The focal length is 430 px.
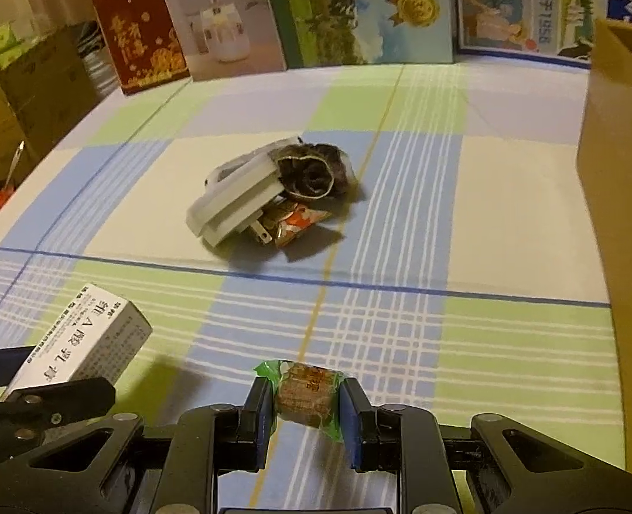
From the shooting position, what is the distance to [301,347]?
245mm

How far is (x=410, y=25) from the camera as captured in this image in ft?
1.443

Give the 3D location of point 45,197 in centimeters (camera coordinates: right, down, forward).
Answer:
(-30.2, -7.1, 42.3)

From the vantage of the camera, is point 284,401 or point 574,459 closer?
point 574,459

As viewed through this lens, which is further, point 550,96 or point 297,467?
point 550,96

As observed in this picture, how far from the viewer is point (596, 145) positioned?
0.250m

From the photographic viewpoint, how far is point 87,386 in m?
0.168

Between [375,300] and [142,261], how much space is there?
18.1 centimetres

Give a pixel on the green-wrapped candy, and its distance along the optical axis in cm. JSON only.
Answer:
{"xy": [307, 392], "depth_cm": 13.5}

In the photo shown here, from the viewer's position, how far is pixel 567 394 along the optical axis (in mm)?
192

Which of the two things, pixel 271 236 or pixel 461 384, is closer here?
pixel 461 384

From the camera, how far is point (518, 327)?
0.741ft

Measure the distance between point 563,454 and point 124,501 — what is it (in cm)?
8.3

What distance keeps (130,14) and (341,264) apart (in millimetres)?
467

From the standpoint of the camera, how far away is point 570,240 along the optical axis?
0.260 meters

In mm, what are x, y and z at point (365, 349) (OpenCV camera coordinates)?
(27, 50, 236)

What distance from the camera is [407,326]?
24.1cm

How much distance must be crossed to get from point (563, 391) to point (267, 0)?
0.481m
